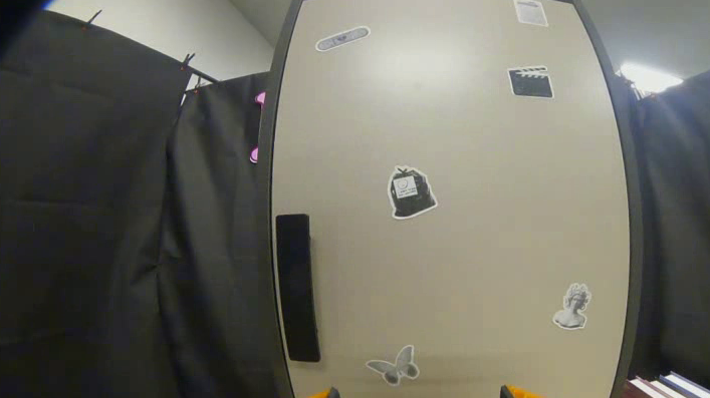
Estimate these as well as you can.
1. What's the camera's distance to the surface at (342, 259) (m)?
That's 0.276 meters.
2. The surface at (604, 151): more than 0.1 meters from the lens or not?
yep
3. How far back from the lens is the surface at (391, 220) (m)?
I'd estimate 0.271 meters.
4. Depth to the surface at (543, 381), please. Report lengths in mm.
That's 216 millimeters.
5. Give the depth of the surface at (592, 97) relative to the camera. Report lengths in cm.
Somewhere near 24.6 centimeters.
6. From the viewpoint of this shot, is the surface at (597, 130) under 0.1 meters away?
nope
